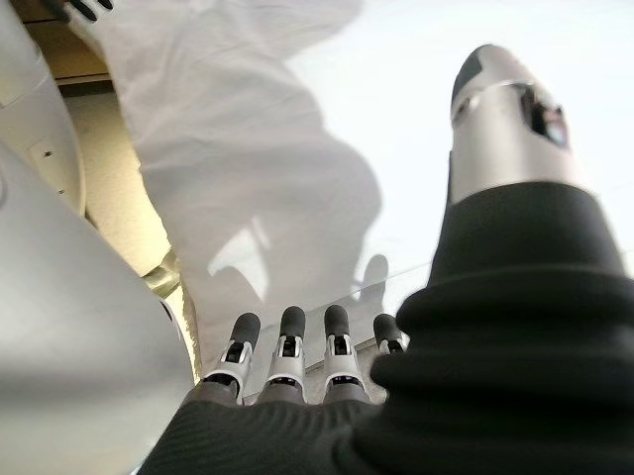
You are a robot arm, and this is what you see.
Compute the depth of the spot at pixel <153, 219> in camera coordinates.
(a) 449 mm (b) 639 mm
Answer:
(b)
